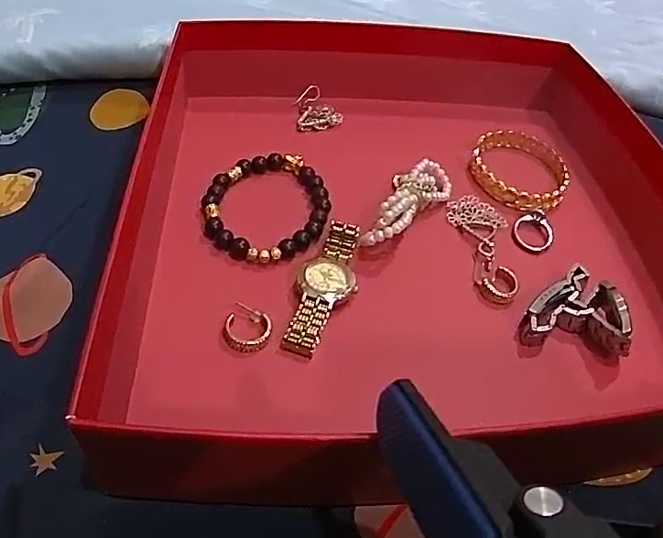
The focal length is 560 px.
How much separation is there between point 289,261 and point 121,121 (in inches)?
5.63

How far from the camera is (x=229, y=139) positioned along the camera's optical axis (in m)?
0.283

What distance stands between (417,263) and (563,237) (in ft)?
0.270

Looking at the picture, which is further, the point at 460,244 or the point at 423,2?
the point at 423,2

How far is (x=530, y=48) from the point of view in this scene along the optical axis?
0.309 metres

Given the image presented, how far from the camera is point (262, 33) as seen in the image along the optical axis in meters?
0.288

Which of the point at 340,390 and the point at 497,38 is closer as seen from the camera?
the point at 340,390

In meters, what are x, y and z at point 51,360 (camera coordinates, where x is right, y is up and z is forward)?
(-0.098, -0.034, 0.181)

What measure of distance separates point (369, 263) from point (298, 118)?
0.107 meters

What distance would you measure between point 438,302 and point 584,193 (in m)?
0.126

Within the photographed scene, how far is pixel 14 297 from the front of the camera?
0.198 meters

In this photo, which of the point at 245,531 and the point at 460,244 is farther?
the point at 460,244

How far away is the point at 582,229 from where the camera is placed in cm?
26.5

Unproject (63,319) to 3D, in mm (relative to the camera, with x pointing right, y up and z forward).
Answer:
(-100, -20, 194)

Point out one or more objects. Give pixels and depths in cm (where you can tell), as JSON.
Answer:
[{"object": "gold link wristwatch", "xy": [324, 288], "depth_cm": 21.1}, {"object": "white pearl strand", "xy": [409, 201]}, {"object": "shallow red cardboard tray", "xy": [579, 73], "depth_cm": 30.1}, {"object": "small gold hoop earring", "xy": [246, 329]}, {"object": "gold cuff bangle", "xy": [519, 171]}]

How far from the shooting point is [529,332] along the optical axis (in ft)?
0.686

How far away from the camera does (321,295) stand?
0.688 feet

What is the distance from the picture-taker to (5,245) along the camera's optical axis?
8.56 inches
